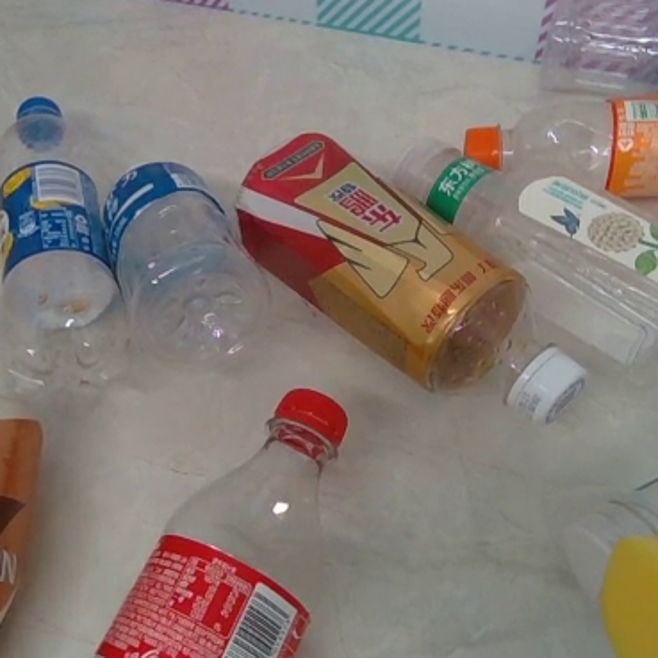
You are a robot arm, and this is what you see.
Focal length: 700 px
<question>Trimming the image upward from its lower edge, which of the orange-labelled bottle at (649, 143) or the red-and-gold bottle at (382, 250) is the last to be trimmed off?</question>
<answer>the orange-labelled bottle</answer>
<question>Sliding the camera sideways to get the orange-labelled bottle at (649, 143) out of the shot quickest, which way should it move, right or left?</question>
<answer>left</answer>
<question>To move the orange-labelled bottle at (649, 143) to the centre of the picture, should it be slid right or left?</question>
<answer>left</answer>
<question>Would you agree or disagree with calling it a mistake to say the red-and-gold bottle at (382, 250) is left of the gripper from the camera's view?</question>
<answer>agree</answer>
